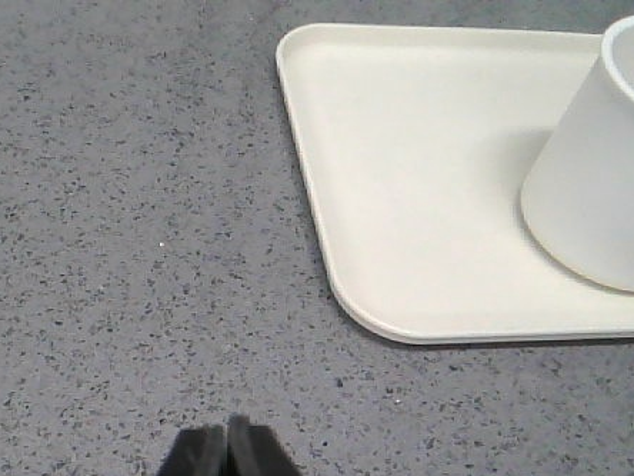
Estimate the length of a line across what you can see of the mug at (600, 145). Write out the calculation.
True size ~ 9.9 cm
Edge pixels: (600, 49), (600, 282)
Size in the image = 282 - 49 = 233 px
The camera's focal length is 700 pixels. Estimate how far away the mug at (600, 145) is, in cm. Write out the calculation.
Distance from the camera = focal length * true size / size in the image = 700 * 9.9 / 233 = 29.7 cm
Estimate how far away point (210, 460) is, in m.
0.105
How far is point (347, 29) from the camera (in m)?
0.408
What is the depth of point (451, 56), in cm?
42.2
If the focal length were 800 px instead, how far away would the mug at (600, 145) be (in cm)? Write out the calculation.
Distance from the camera = focal length * true size / size in the image = 800 * 9.9 / 233 = 34.0 cm
